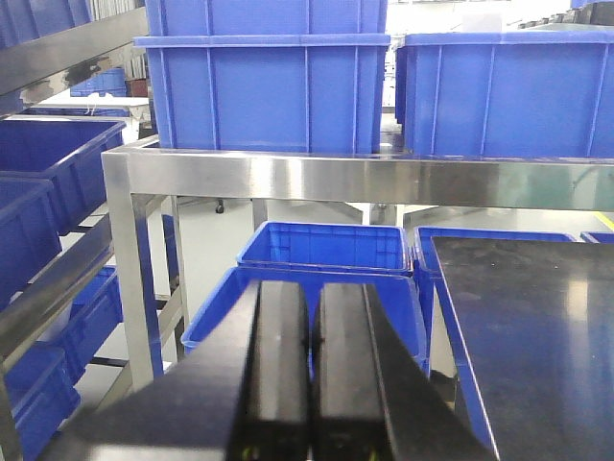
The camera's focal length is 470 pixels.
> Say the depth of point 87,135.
Approx. 1.317 meters.
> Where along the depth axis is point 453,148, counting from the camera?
Approx. 0.656 meters.
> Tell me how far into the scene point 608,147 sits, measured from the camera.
Approx. 0.630 meters.
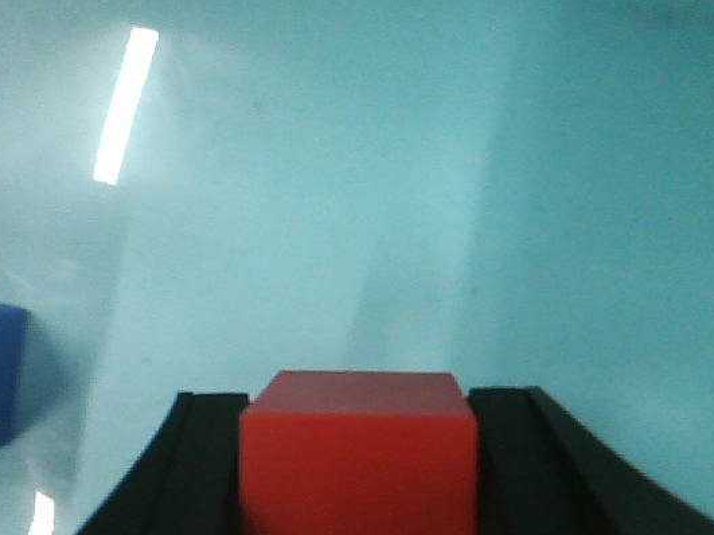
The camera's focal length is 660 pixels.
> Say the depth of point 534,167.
Approx. 0.168 meters.
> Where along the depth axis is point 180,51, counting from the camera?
Approx. 0.172 meters.
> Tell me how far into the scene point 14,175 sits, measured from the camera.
Approx. 0.175 meters.
